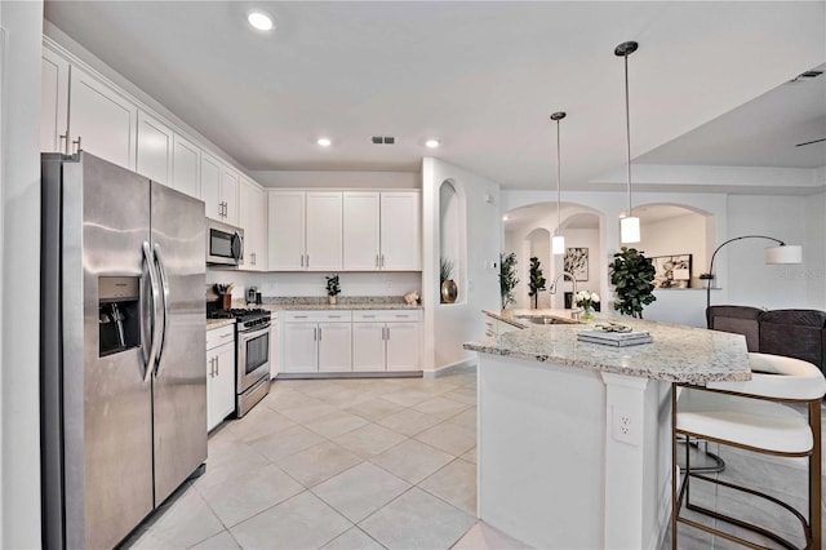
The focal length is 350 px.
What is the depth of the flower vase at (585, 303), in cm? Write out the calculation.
Edge pixels: (587, 290), (587, 319)
Actual size ≈ 24.8 cm
Size in pixels = 319 − 290 = 29 px
Depth = focal length × actual size ÷ size in pixels = 350 × 24.8 ÷ 29 = 299.3 cm
